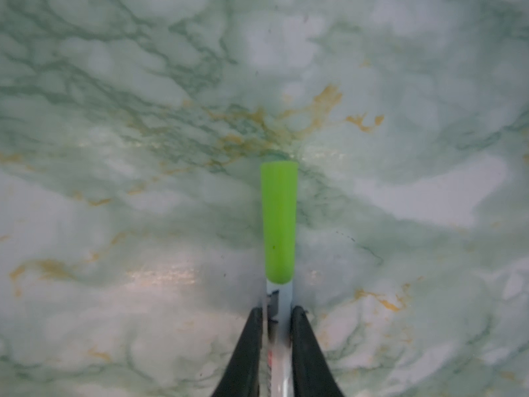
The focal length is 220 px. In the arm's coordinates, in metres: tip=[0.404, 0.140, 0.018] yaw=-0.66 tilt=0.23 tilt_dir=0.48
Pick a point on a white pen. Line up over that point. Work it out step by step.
White pen: at (278, 299)
Spot straight below the gripper: (273, 319)
Offset right in the picture ≈ 0.002 m
Offset up in the picture ≈ 0.015 m
Picture right, in the arm's axes = (cos(yaw), sin(yaw)) = (cos(-0.66), sin(-0.66)) = (0.790, -0.613)
Picture up, in the arm's axes = (-sin(yaw), cos(yaw)) = (0.613, 0.790)
Move = offset right · picture right + offset up · picture up = 0.002 · (0.790, -0.613) + 0.015 · (0.613, 0.790) = (0.011, 0.011) m
Target = tip + move = (0.404, 0.140) + (0.011, 0.011) = (0.415, 0.151) m
Length of the move = √(0.011² + 0.011²) = 0.016 m
Lined up already (within 0.02 m)? 0.016 < 0.02, so yes
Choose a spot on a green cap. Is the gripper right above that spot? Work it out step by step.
Green cap: at (278, 223)
Spot straight below the gripper: (273, 319)
Offset right in the picture ≈ 0.001 m
Offset up in the picture ≈ 0.044 m
Picture right, in the arm's axes = (cos(yaw), sin(yaw)) = (cos(-0.66), sin(-0.66)) = (0.790, -0.613)
Picture up, in the arm's axes = (-sin(yaw), cos(yaw)) = (0.613, 0.790)
Move = offset right · picture right + offset up · picture up = 0.001 · (0.790, -0.613) + 0.044 · (0.613, 0.790) = (0.028, 0.034) m
Target = tip + move = (0.404, 0.140) + (0.028, 0.034) = (0.432, 0.174) m
Length of the move = √(0.028² + 0.034²) = 0.044 m
Lined up (within 0.02 m)? 0.044 ≥ 0.02, so no
